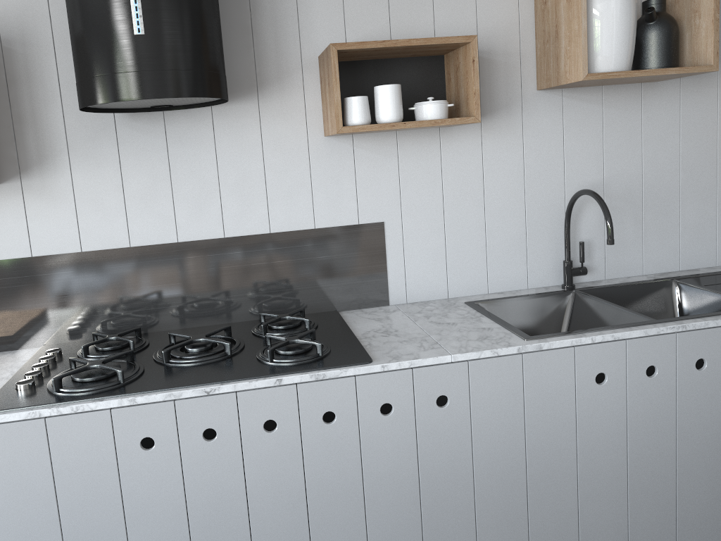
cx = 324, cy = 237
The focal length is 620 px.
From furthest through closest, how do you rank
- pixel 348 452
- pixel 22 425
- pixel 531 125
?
1. pixel 531 125
2. pixel 348 452
3. pixel 22 425

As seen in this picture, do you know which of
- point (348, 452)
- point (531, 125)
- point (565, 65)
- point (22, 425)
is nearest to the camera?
point (22, 425)

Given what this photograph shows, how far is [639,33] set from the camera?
2.03m

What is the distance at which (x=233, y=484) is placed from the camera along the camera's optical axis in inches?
62.7

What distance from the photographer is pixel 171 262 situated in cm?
206

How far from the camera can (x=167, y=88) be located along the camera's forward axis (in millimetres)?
1597

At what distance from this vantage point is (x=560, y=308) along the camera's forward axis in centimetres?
216

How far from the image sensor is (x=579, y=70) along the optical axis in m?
1.90

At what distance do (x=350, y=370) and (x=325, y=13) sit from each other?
1.16 m

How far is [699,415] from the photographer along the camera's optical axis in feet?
5.84

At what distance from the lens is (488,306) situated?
83.9 inches

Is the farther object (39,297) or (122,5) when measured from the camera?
(39,297)

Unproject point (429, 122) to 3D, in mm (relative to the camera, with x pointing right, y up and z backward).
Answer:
(317, 348, -1883)

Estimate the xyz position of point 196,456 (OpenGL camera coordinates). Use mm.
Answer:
(-322, -553, -1567)

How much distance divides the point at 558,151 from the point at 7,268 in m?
1.90

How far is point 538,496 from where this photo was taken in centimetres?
173

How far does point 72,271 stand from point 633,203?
6.50ft

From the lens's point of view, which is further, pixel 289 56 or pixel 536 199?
pixel 536 199

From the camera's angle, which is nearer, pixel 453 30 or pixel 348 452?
pixel 348 452

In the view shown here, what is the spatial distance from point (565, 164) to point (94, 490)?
1.82m

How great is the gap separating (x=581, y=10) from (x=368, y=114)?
2.34ft

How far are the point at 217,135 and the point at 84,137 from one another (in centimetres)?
42

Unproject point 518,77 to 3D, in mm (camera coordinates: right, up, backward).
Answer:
(672, 555, -2161)
